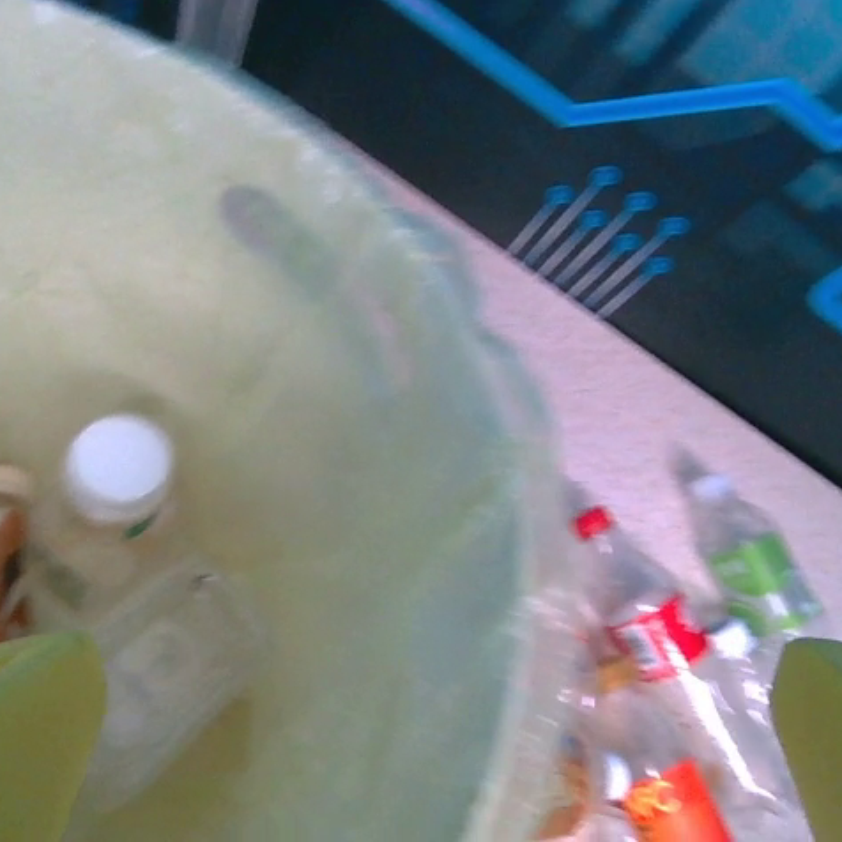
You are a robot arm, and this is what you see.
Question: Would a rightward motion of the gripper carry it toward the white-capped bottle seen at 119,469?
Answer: no

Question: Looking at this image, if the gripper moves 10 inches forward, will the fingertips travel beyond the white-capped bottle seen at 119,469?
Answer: yes

